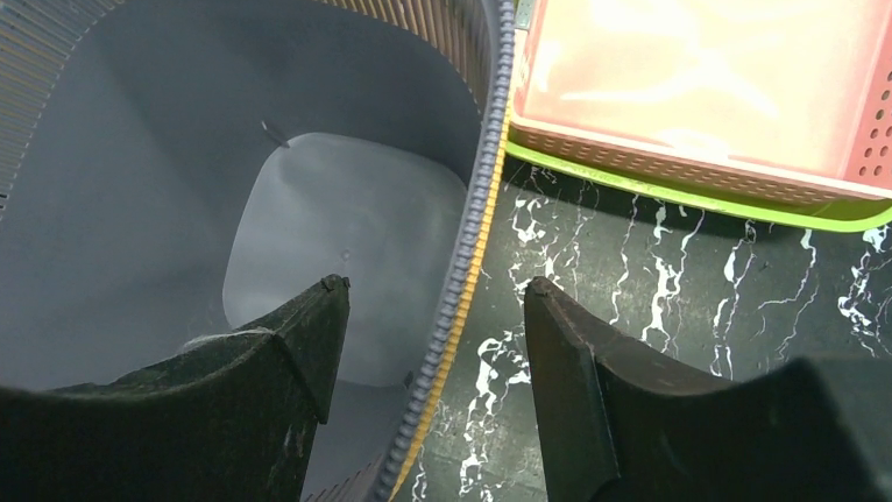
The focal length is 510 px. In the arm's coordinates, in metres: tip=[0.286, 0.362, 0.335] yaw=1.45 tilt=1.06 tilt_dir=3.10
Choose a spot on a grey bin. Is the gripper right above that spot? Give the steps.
Grey bin: at (233, 135)
Spot straight below the gripper: (489, 309)
Error right in the image ≈ -0.183 m
Error up in the image ≈ 0.127 m
Image right, in the arm's axes = (cos(yaw), sin(yaw)) = (cos(1.45), sin(1.45)) = (0.121, 0.993)
Image up, in the arm's axes = (-sin(yaw), cos(yaw)) = (-0.993, 0.121)
Move = error right × image right + error up × image up = -0.183 × (0.121, 0.993) + 0.127 × (-0.993, 0.121) = (-0.148, -0.166) m
Goal = tip + move = (0.286, 0.362) + (-0.148, -0.166) = (0.138, 0.196) m
Length of the move = √((-0.148)² + (-0.166)²) = 0.222 m
Lined up (within 0.02 m)? 0.222 ≥ 0.02, so no
